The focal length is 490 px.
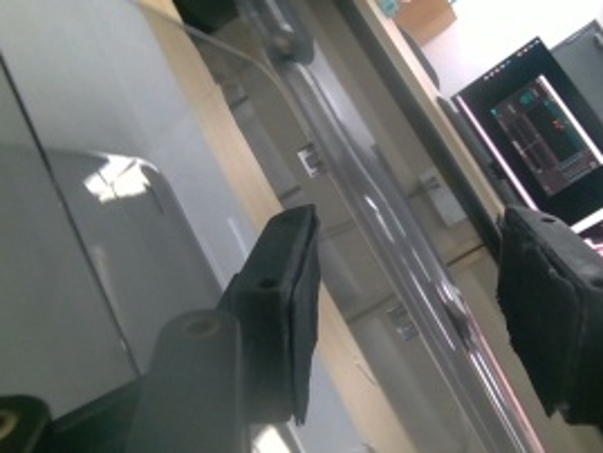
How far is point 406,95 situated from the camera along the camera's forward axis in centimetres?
129.7

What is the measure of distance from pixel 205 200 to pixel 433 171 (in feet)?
3.633

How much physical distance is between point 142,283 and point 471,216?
86.3 cm

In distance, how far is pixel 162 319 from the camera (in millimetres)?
260

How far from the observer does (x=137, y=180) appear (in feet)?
0.996

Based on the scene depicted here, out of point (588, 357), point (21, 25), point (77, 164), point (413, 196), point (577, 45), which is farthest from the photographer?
point (577, 45)

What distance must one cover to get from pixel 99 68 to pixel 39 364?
0.128 meters

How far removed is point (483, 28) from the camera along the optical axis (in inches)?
140.59

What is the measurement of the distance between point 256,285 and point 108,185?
236 millimetres

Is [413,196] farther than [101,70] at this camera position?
Yes

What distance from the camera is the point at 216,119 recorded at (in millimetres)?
305

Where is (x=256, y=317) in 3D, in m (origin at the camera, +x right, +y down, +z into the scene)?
(-0.006, 0.013, 0.071)

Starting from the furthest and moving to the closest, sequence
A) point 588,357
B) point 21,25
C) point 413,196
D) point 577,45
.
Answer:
1. point 577,45
2. point 413,196
3. point 21,25
4. point 588,357

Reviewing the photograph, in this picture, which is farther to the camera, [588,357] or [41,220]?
[41,220]

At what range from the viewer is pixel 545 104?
59.92 inches

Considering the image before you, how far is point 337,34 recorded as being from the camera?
1.470m

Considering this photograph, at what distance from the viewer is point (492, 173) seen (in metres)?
1.578

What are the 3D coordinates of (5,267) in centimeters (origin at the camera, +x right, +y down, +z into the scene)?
(-11.8, 1.7, 21.4)

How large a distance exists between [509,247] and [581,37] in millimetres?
4041

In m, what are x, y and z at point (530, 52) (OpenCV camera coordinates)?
(0.767, -0.584, 1.532)

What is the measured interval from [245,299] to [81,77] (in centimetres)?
20.0

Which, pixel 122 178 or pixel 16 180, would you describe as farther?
pixel 122 178

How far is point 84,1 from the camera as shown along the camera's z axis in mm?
192
